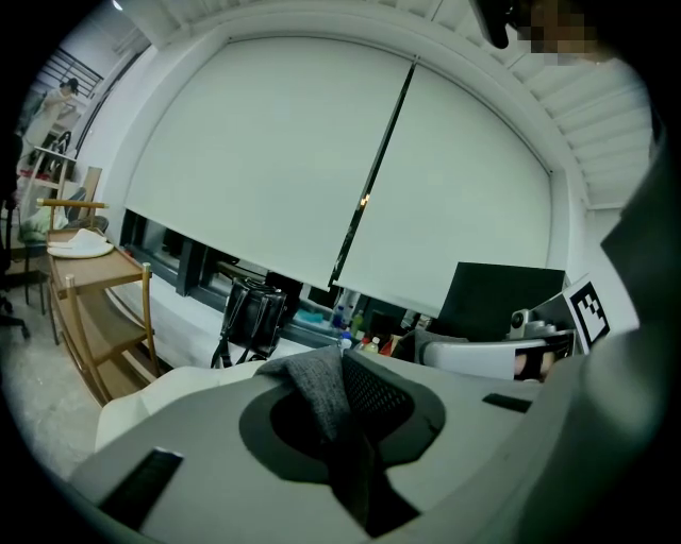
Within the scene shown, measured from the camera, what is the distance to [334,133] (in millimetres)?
628

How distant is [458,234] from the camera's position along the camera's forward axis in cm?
72.1

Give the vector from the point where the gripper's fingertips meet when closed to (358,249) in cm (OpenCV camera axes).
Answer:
(6.6, -15.6, 58.9)

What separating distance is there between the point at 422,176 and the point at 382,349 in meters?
0.898

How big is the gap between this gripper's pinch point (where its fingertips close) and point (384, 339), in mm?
782

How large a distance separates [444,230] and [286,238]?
2.491ft

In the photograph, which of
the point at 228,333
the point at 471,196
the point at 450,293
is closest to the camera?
the point at 450,293

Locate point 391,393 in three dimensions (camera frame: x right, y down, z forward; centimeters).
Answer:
(2.3, 5.7, 6.3)

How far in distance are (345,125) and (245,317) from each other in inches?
39.42

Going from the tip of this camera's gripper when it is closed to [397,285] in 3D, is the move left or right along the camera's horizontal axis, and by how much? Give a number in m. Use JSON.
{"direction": "right", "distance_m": 0.256}

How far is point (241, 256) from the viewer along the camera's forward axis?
0.668m

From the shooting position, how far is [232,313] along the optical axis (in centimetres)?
56.8

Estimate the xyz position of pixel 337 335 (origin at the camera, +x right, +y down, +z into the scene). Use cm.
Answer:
(-2.1, 40.2, 98.3)

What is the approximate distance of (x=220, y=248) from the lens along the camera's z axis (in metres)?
0.657

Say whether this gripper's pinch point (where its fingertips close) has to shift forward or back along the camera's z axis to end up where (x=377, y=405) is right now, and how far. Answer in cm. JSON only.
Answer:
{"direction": "back", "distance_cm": 4.1}

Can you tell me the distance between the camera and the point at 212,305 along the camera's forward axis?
78.0 cm

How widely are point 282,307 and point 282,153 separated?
0.707 m

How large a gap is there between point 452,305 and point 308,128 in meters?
0.980

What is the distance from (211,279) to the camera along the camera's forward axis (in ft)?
2.981

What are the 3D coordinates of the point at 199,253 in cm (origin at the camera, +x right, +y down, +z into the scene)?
(-82.4, -11.1, 75.4)

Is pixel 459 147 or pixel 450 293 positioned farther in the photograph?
pixel 459 147

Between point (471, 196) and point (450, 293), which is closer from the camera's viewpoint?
point (450, 293)

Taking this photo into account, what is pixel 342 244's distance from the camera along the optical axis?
691 millimetres

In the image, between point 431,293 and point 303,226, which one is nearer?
point 303,226

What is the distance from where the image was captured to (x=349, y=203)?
67.2 cm

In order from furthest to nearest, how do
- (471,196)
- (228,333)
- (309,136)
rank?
(471,196) → (309,136) → (228,333)

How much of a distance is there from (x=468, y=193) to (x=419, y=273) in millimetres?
553
